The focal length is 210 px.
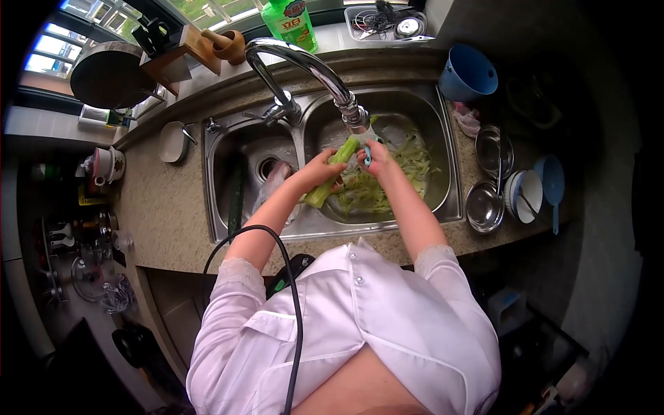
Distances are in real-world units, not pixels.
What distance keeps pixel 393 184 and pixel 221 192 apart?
22.66 inches

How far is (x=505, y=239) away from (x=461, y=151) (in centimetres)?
33.3

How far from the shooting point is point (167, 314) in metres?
0.823

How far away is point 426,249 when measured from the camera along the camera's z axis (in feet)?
1.144

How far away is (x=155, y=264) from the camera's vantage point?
26.22 inches

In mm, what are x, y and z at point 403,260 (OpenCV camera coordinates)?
(217, 157, 547)

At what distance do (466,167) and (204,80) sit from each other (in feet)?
2.774

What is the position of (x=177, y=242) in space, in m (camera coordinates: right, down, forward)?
(-0.543, 0.144, 0.641)

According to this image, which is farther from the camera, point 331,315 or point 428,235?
point 428,235

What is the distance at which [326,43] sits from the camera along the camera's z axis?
482 millimetres

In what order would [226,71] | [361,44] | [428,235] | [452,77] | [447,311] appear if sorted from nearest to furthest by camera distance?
[447,311] → [428,235] → [452,77] → [361,44] → [226,71]

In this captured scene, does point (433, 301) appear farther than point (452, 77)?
No

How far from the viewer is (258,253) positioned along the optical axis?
37.4 centimetres

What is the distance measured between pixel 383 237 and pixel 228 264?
0.391 meters

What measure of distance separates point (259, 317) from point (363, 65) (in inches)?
24.20

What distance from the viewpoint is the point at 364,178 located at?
640 millimetres

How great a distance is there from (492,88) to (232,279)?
0.710 metres

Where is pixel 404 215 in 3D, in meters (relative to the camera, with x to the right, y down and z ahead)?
(0.159, 0.025, 0.406)

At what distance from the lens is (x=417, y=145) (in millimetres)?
702

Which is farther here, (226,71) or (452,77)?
(226,71)

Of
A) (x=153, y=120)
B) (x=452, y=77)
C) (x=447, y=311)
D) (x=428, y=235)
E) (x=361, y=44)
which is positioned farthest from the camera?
(x=153, y=120)

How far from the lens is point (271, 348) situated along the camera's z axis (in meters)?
0.183

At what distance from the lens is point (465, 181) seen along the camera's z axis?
20.01 inches
